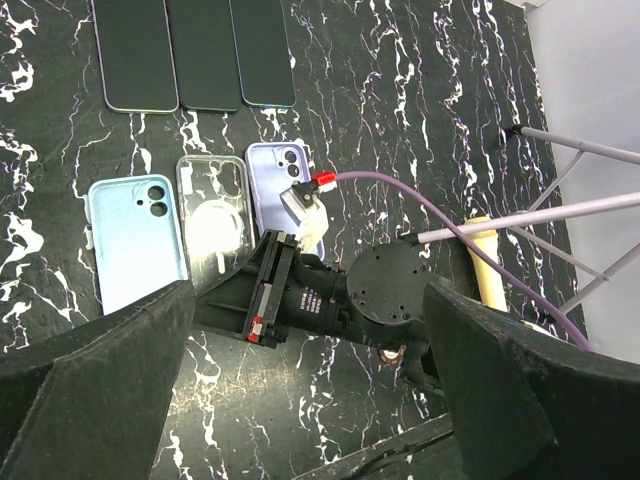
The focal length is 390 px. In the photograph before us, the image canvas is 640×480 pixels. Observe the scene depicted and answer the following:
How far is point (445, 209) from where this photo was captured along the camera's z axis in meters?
0.60

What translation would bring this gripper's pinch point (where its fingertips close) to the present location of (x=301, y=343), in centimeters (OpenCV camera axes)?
(-1.1, 9.9, 30.8)

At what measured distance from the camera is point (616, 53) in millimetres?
693

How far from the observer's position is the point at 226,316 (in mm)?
345

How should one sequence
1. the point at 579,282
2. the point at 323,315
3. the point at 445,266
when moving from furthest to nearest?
the point at 579,282
the point at 445,266
the point at 323,315

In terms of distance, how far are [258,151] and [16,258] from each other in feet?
0.85

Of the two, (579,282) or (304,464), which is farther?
(579,282)

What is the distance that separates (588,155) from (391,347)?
67.8 centimetres

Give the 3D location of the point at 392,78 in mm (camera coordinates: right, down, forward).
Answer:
(120, -248, 587)

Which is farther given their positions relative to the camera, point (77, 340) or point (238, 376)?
point (238, 376)

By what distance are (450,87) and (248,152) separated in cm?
39.6

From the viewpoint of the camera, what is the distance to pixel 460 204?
0.62 meters

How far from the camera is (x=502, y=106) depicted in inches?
28.05

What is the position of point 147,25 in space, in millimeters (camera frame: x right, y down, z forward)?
(-177, -234, 416)

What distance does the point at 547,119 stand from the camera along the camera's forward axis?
79.5 cm

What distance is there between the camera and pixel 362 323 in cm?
27.1

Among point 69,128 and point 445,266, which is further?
point 445,266

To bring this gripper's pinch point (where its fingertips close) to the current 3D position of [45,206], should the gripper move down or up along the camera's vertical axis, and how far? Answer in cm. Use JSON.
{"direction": "up", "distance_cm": 5.2}

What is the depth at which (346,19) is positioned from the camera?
557 millimetres

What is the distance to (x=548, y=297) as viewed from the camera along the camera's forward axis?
2.304 ft

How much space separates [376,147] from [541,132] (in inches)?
12.20

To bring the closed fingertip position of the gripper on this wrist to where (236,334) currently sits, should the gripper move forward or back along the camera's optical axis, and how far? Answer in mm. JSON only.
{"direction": "forward", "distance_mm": 181}

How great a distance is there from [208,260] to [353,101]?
0.988ft

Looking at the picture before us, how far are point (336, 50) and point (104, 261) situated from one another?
1.331 feet

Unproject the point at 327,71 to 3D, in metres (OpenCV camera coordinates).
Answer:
(0.020, -0.233, 0.529)

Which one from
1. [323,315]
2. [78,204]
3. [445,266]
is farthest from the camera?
[445,266]

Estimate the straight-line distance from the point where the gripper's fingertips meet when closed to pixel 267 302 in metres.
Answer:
0.18
